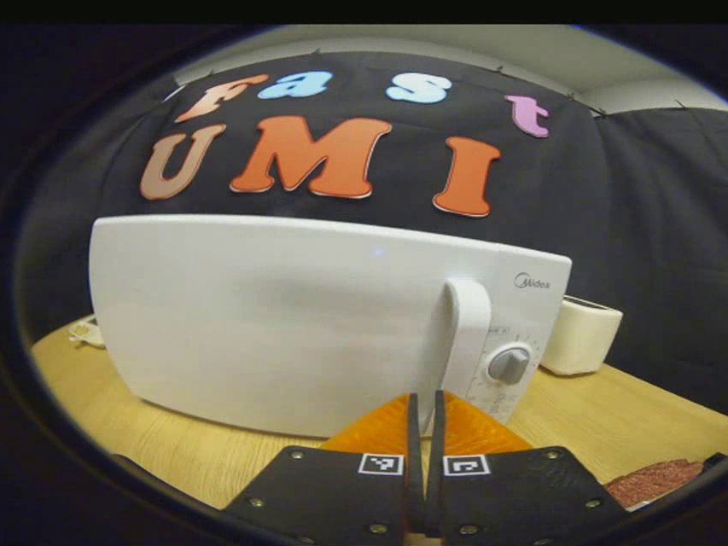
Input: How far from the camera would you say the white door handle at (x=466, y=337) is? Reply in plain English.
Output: The distance from the camera to the white door handle at (x=466, y=337) is 15.1 cm.
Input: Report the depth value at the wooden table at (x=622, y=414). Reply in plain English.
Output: Measured from the camera, the wooden table at (x=622, y=414) is 19.3 cm away.
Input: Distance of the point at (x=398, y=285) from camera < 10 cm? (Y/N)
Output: N
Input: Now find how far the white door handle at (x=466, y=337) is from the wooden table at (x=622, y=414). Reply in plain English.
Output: The distance from the wooden table at (x=622, y=414) to the white door handle at (x=466, y=337) is 33.4 cm.
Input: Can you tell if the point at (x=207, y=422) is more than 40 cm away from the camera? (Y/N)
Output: N
